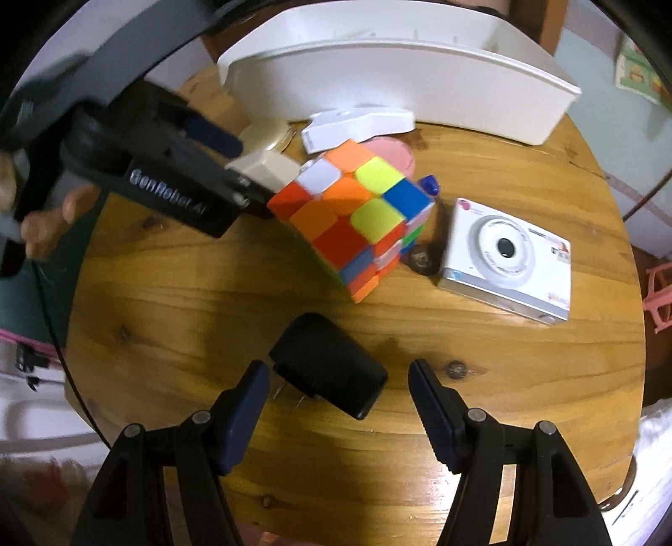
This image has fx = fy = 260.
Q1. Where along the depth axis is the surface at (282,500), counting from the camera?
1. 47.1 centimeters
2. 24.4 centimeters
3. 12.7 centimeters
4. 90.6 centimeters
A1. 3

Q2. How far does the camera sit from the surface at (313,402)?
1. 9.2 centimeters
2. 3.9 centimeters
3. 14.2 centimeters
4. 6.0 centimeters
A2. 3

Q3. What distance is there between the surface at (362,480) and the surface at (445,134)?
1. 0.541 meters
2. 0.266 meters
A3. 2

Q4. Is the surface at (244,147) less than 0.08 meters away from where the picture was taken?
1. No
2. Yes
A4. 1

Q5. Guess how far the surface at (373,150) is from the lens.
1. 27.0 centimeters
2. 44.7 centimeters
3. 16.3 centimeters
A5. 3

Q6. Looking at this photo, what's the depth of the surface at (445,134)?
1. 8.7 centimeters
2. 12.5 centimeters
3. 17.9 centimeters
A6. 3

